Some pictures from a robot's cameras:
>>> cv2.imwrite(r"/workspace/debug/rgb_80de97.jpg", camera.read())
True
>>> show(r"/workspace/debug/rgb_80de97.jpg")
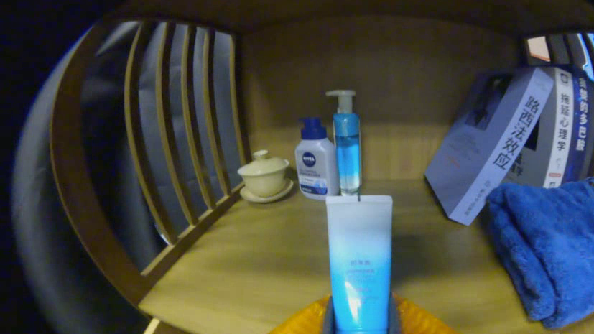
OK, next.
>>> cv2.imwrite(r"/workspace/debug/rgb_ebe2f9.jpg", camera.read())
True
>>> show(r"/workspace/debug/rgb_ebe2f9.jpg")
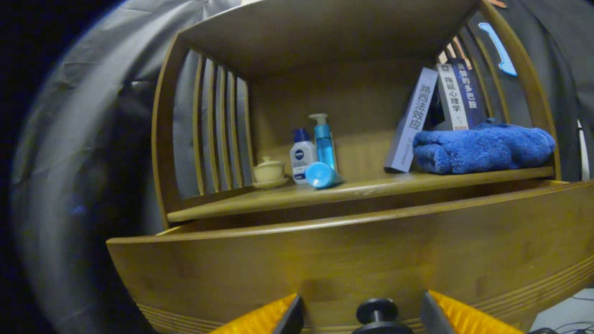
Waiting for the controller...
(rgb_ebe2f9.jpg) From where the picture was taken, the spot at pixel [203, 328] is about 154 millimetres away.
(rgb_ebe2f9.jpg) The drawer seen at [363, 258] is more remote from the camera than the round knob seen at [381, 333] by 37 millimetres.
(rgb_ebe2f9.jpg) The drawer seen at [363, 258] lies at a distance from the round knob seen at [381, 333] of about 54 millimetres.
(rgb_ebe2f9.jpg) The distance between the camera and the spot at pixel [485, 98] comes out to 312 millimetres.
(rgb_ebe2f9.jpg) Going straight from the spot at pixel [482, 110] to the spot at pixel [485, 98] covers 29 millimetres.
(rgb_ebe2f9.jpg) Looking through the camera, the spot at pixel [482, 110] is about 329 millimetres away.
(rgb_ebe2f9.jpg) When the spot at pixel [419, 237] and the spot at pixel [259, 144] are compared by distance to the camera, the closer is the spot at pixel [419, 237].
